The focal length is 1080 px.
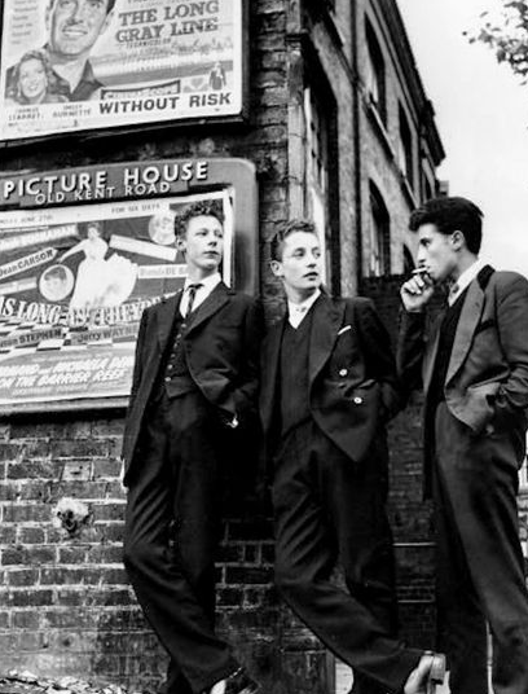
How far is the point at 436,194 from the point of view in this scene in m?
19.2

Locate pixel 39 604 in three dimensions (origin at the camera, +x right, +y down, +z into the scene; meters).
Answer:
(-1.25, 1.44, 6.05)

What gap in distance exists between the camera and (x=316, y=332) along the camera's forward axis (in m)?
4.95

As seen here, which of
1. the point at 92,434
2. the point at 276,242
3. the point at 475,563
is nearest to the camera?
the point at 475,563

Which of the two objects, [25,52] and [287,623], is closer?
[287,623]

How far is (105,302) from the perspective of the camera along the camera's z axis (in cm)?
634

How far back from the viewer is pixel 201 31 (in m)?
6.50

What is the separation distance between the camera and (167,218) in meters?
6.29

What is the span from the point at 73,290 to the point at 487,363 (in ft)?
9.15

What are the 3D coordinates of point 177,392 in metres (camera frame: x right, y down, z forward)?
(-0.40, 0.21, 5.03)

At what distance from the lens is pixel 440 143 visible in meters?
18.9

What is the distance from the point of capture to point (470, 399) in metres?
4.51

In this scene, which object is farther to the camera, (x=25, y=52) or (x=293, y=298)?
(x=25, y=52)

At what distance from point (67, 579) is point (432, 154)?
1416 centimetres

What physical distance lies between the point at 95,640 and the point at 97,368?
1517mm

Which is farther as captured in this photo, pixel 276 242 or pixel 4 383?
pixel 4 383

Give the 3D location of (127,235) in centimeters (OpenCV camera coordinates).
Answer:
(-80, -66, 636)

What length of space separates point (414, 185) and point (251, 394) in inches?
466

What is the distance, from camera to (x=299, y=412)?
479cm

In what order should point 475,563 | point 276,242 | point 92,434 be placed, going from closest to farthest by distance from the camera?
point 475,563
point 276,242
point 92,434

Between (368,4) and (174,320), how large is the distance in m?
8.94

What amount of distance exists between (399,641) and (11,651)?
2.58m

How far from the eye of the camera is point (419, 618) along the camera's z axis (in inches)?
411
